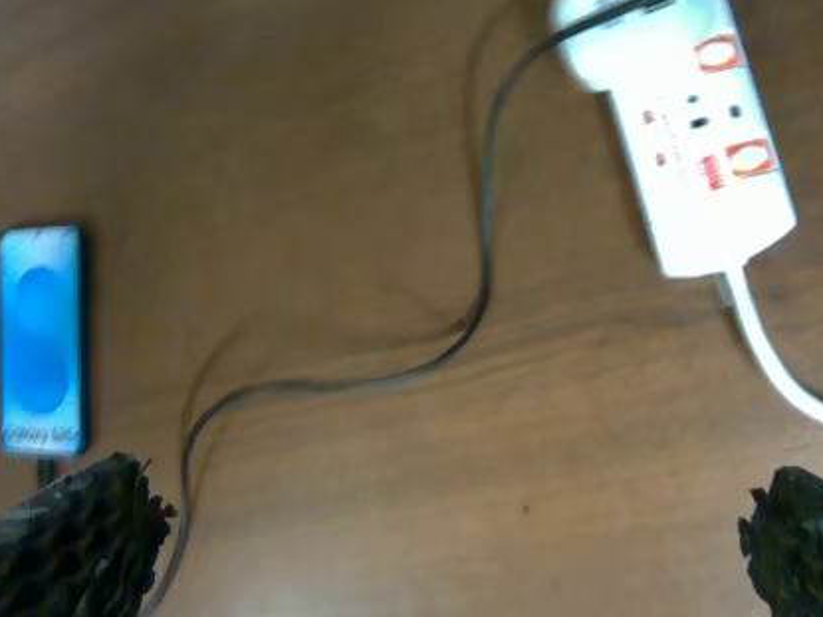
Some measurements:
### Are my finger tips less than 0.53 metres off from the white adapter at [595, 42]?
Yes.

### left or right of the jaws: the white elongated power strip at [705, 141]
Right.

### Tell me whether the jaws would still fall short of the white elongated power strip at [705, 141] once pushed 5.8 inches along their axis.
Yes.

